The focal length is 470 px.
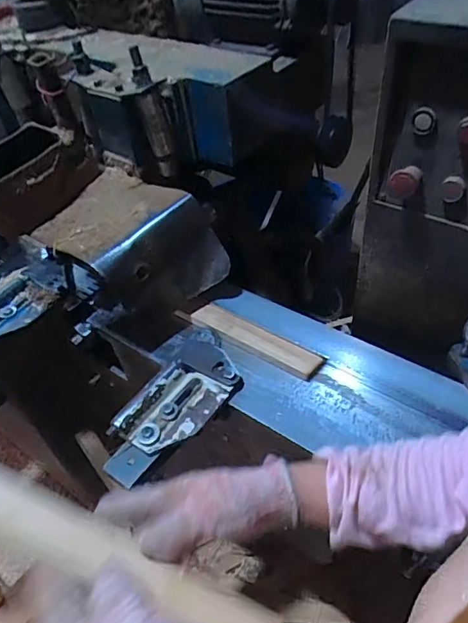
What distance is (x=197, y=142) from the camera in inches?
33.48

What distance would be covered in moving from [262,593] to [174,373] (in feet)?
2.361

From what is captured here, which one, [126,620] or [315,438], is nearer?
[126,620]

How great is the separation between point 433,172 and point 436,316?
0.769 feet

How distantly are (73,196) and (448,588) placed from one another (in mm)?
748

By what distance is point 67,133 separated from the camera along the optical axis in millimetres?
762

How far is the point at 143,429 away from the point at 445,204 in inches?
19.93

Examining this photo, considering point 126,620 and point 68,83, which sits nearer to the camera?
point 126,620

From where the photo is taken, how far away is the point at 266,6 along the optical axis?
0.824 meters

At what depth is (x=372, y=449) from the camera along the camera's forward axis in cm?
45.5

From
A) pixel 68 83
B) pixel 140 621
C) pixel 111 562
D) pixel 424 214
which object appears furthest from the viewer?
pixel 68 83

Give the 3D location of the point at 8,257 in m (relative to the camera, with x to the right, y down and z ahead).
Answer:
(-0.484, -0.116, 1.026)

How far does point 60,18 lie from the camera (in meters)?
1.043

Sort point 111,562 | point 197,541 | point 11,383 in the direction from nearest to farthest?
1. point 111,562
2. point 197,541
3. point 11,383

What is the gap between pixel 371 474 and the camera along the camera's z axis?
0.433 metres

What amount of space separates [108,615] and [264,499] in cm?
15.9

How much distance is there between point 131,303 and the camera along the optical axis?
2.457ft

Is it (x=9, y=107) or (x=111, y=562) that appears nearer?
(x=111, y=562)

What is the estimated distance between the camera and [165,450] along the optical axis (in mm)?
670

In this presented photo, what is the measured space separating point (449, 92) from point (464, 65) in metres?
0.030

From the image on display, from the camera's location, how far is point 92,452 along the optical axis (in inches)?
44.22

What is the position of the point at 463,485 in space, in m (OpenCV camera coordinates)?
(0.196, 0.149, 0.402)

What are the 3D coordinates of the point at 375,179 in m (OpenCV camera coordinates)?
(0.192, -0.179, 0.640)
